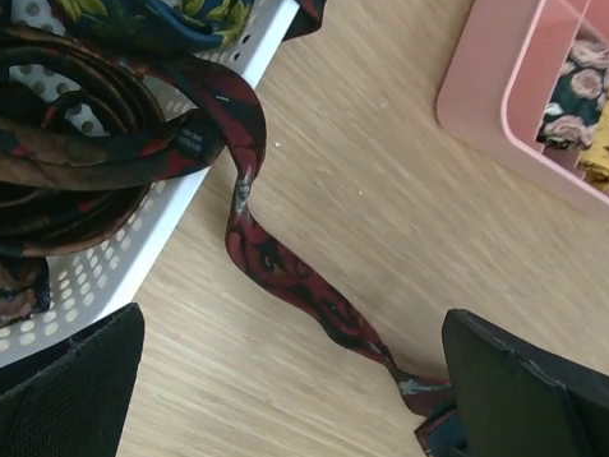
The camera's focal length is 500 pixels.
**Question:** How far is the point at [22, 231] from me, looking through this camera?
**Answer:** Roughly 24.5 centimetres from the viewpoint.

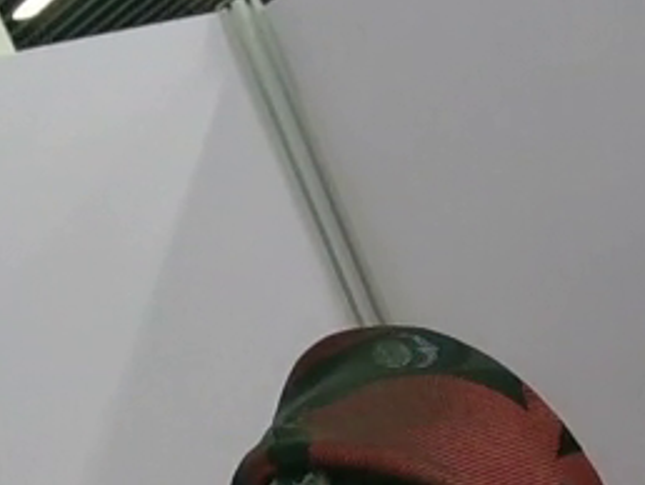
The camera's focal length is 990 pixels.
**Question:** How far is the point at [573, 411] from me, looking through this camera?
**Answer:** Roughly 89.2 centimetres from the viewpoint.

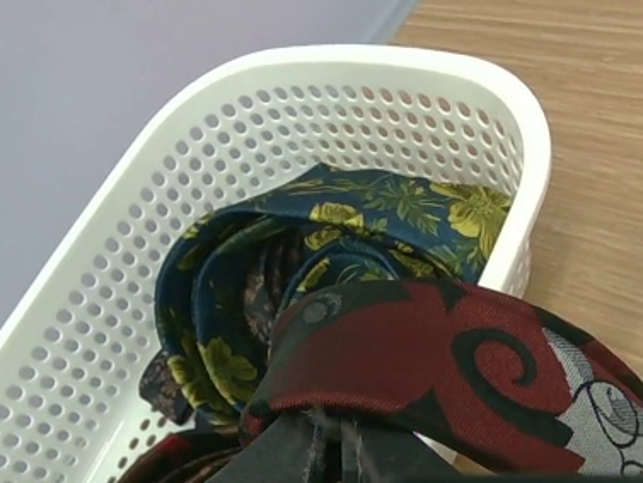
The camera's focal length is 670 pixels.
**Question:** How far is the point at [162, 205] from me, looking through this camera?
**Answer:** Roughly 39.4 centimetres from the viewpoint.

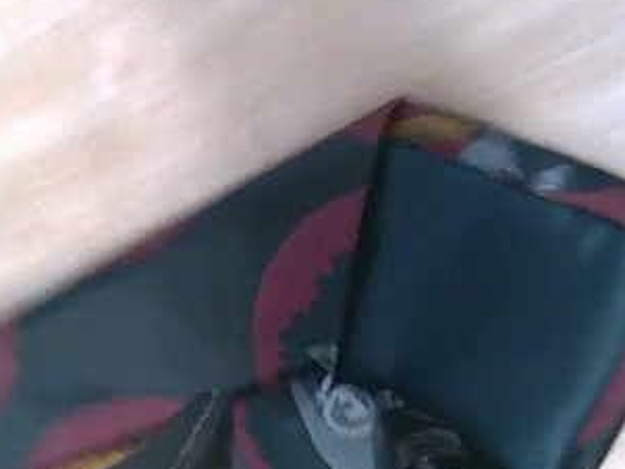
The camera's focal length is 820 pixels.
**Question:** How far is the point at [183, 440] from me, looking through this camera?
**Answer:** Roughly 11.4 centimetres from the viewpoint.

